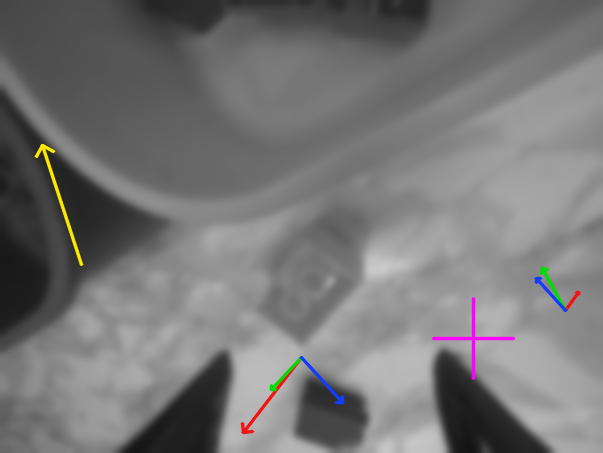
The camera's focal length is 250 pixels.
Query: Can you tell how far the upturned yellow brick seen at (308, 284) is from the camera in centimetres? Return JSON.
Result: {"result_cm": 11.5}
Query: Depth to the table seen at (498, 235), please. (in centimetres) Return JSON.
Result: {"result_cm": 10.3}
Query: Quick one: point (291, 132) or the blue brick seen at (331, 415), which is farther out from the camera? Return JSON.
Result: {"result": "blue brick seen at (331, 415)"}
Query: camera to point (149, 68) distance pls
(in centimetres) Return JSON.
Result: {"result_cm": 9.2}
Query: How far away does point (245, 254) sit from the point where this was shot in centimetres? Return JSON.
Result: {"result_cm": 14.7}
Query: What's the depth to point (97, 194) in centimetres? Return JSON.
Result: {"result_cm": 8.4}
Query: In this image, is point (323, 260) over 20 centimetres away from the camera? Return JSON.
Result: {"result": false}
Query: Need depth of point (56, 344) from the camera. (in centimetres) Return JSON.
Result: {"result_cm": 23.3}
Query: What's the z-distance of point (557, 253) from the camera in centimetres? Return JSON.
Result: {"result_cm": 9.8}
